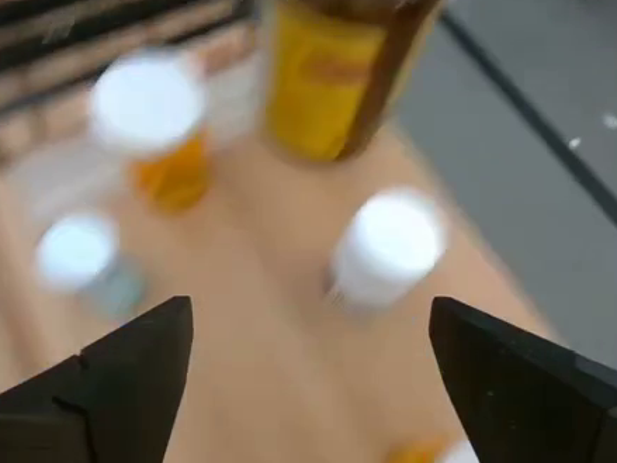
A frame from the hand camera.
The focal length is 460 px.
<question>If an outpainting tool extended the scene outward past the orange white-capped vial at (146, 100), away from the big yellow bottle at (350, 21), which border would grow, right or left?</question>
<answer>left</answer>
<question>If the orange white-capped vial at (146, 100) stays put and the big yellow bottle at (350, 21) is nudged sideways toward it, is the big yellow bottle at (350, 21) nudged right or left?</question>
<answer>left</answer>
